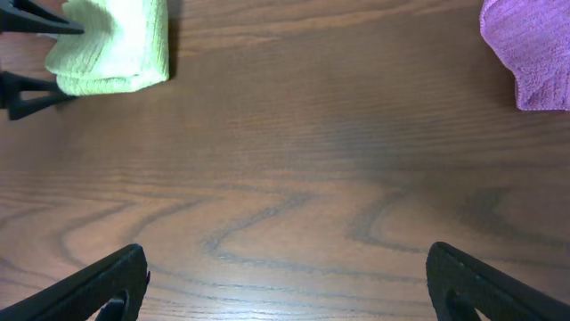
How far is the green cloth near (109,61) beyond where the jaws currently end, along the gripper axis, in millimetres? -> About 281 millimetres.
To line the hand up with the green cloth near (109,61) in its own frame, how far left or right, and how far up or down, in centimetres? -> Left 20.5 centimetres; up 3.6 centimetres.
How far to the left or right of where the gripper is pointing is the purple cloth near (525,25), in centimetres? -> Right 20.7 centimetres.
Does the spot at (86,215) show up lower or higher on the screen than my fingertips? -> Higher.
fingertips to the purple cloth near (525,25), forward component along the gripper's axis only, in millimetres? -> About 200 millimetres.
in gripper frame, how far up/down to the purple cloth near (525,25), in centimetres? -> Up 7.4 centimetres.
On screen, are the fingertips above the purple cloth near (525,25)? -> No.
